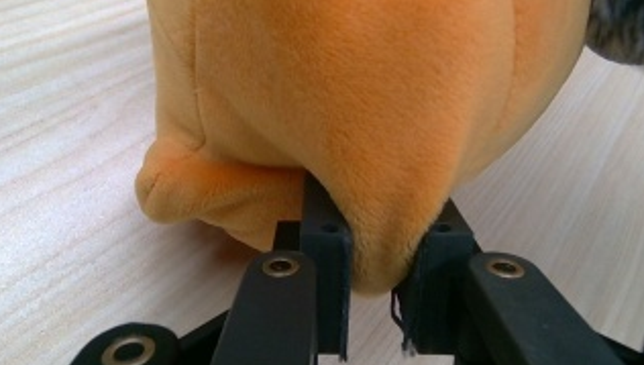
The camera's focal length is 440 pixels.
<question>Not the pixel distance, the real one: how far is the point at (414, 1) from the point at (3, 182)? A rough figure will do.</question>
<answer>0.13 metres</answer>
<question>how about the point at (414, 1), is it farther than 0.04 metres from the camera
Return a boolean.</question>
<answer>true</answer>
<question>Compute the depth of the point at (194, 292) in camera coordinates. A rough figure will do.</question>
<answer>0.13 metres</answer>
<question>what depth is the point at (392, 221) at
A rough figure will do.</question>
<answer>0.08 metres</answer>
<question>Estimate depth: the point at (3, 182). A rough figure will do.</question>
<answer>0.13 metres</answer>
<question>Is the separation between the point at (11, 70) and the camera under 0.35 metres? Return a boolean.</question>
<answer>true</answer>
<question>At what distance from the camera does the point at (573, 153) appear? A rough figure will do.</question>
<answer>0.24 metres</answer>
